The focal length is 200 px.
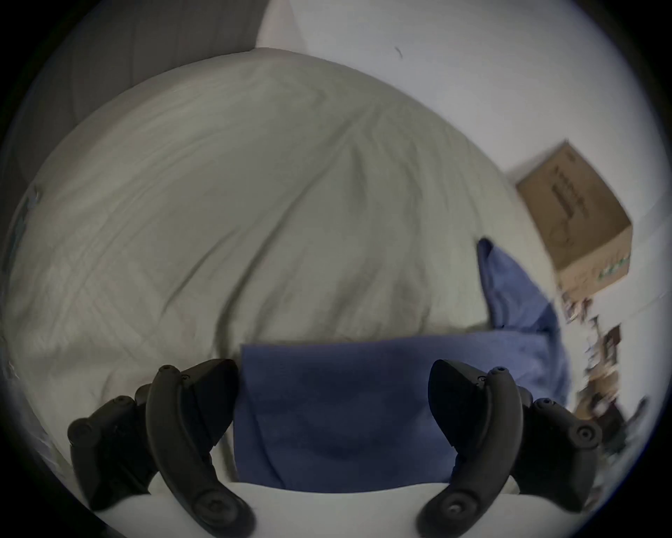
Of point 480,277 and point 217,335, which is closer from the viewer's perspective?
point 217,335

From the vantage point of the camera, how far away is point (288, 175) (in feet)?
0.453

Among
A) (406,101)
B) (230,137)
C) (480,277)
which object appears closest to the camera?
(230,137)

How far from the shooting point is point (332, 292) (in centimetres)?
11.5

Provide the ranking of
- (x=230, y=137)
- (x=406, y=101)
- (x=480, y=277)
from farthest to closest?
(x=406, y=101) > (x=480, y=277) > (x=230, y=137)

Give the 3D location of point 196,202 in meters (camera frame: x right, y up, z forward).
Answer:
(-0.091, 0.044, 0.103)

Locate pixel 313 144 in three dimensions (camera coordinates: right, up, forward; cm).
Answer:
(-2.2, 12.0, 16.5)

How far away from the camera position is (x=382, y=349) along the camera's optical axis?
0.348 ft

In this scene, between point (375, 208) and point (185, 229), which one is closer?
point (185, 229)

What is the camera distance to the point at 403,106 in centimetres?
37.3

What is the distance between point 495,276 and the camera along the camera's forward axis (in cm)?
18.6

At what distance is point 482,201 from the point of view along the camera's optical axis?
0.289 m

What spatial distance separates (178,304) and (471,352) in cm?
20.1

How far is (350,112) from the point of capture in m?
0.229

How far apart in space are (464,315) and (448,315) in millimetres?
26

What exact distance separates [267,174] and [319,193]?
4.3 cm

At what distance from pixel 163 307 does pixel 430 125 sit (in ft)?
1.970

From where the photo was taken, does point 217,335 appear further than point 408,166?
No

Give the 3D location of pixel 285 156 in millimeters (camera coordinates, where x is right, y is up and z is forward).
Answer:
(-43, 94, 145)

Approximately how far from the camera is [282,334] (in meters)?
0.096

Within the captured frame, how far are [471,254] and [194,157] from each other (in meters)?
0.289

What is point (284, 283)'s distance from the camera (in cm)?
10.7

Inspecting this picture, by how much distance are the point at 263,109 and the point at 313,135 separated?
73mm
